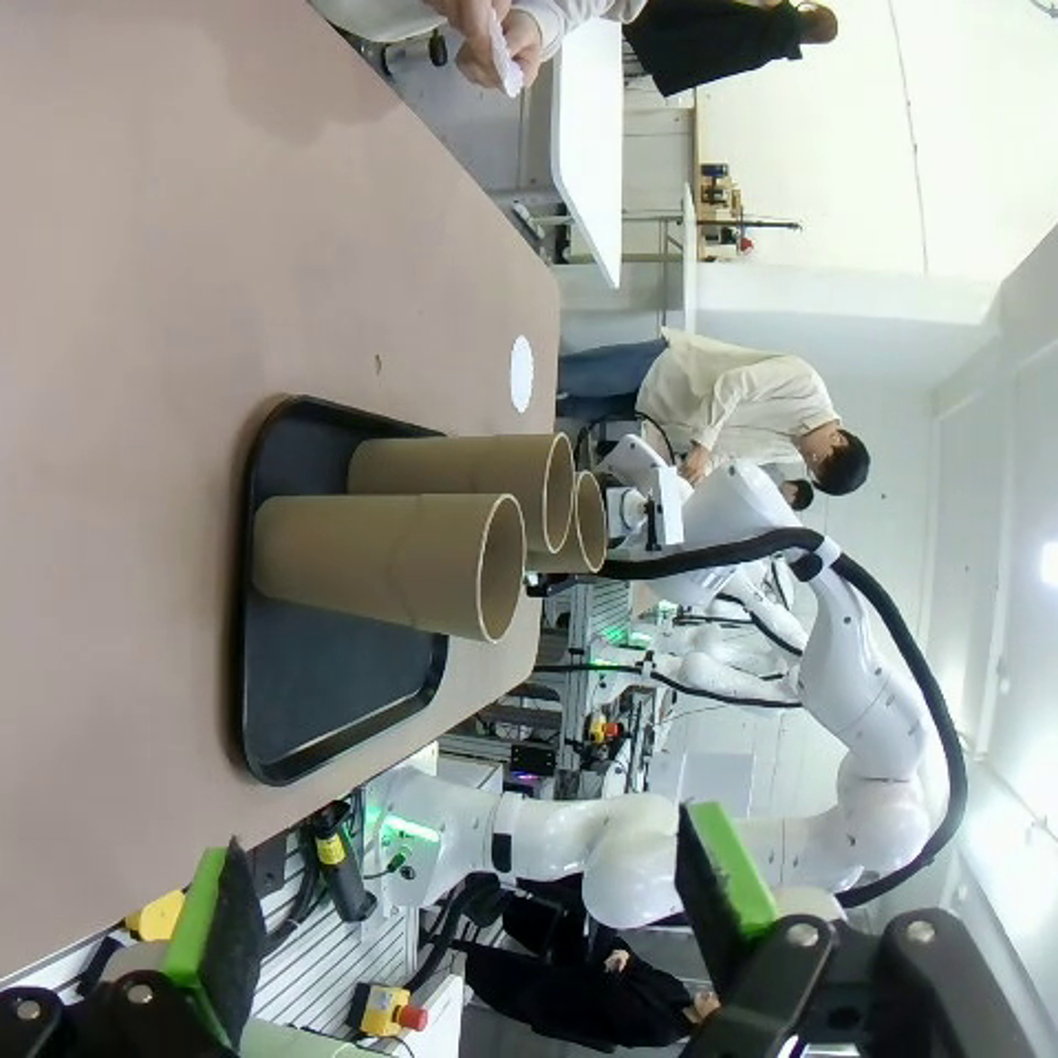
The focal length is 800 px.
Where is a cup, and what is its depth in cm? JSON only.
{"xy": [435, 563], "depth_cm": 42.6}
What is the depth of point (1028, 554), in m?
3.105
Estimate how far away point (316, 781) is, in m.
0.592
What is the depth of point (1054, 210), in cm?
309.5
